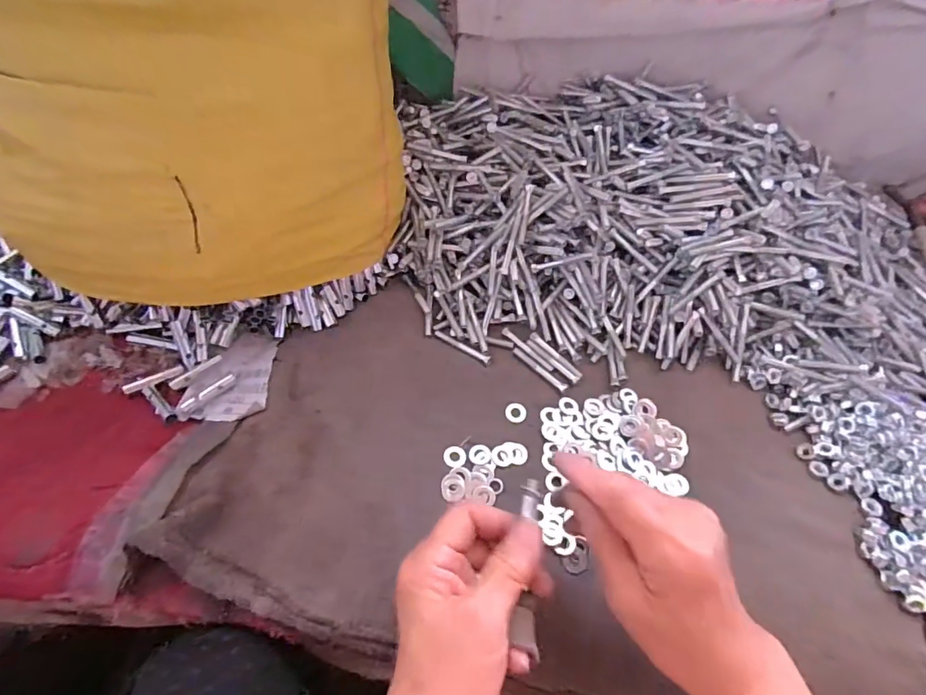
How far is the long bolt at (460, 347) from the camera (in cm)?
41.9
